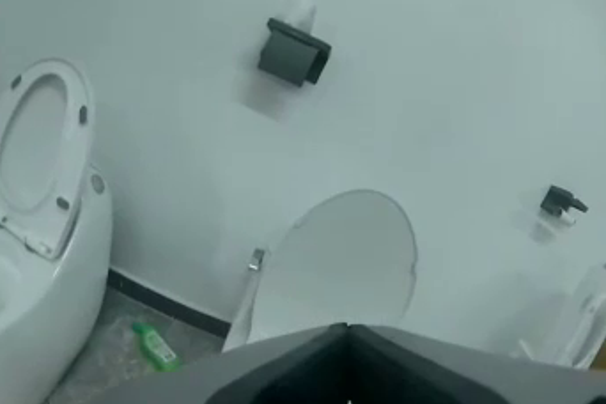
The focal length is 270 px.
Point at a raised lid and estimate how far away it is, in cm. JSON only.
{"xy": [339, 264], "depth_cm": 60.0}
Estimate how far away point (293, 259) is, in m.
0.58
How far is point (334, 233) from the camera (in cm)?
59.2
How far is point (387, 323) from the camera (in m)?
0.62
